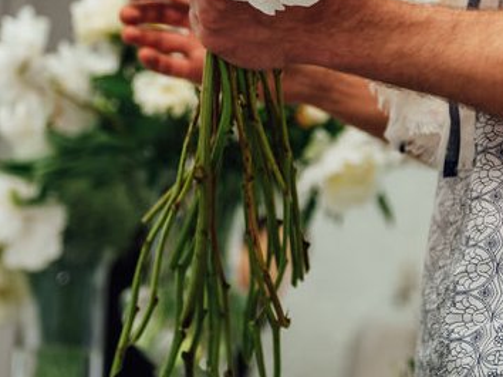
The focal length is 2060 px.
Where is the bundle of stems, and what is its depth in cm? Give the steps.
Pixel: (199, 231)
Opposite edges: (196, 373), (253, 71)
Apparent size = sqrt((253 - 196)^2 + (373 - 71)^2) = 307 px
Real size ≈ 21.3 cm
Distance from the camera = focal length * real size / apparent size = 2060 * 21.3 / 307 = 142.9 cm
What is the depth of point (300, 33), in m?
1.373
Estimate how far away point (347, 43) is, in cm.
137.2
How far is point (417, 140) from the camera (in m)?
1.582
